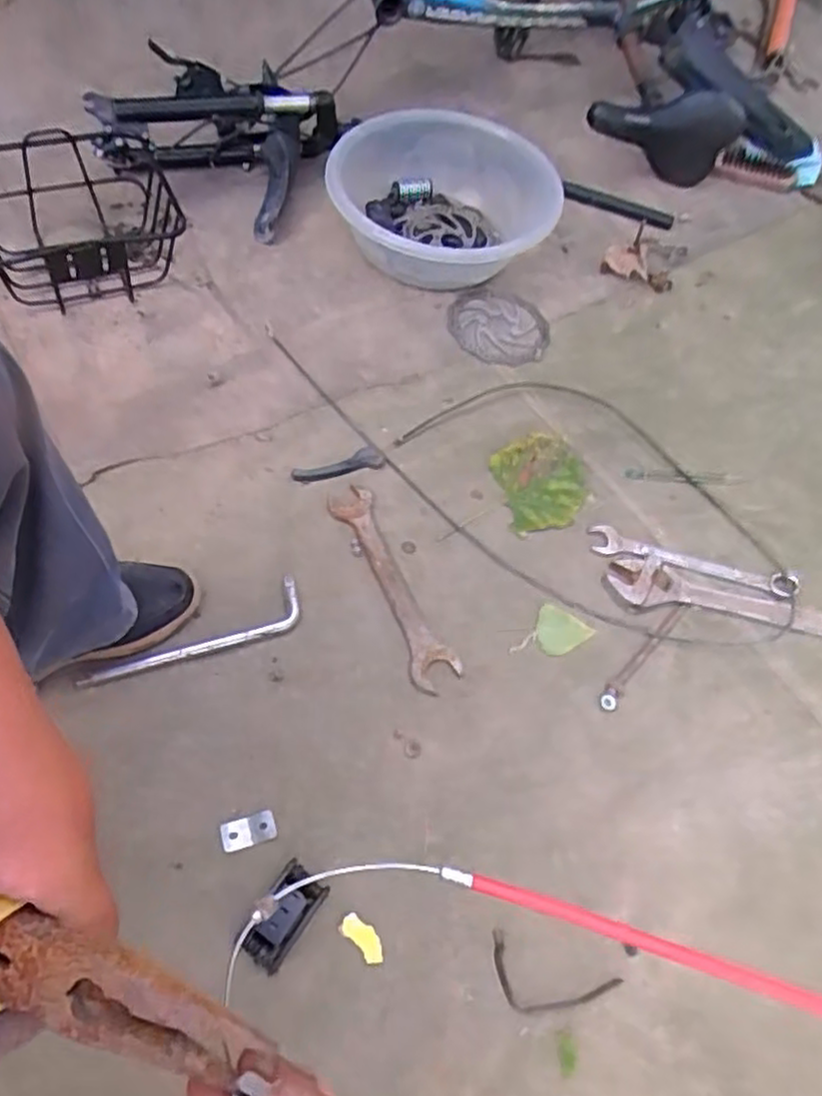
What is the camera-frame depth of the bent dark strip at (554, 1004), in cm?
63.5
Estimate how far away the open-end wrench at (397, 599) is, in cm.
82.7
